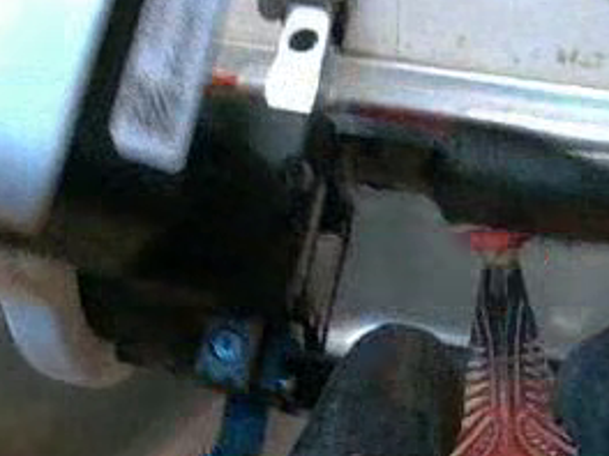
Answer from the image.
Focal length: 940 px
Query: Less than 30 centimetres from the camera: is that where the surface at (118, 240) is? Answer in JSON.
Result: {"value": true}
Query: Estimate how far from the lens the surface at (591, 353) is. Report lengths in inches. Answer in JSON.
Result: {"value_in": 3.5}
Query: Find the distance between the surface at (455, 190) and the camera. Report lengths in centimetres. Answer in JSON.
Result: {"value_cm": 18.1}
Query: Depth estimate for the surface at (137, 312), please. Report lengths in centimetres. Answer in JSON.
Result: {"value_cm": 17.6}
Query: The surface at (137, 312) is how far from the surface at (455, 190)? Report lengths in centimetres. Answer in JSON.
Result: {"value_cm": 6.4}
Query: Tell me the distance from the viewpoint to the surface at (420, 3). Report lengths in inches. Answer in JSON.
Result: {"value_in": 25.9}
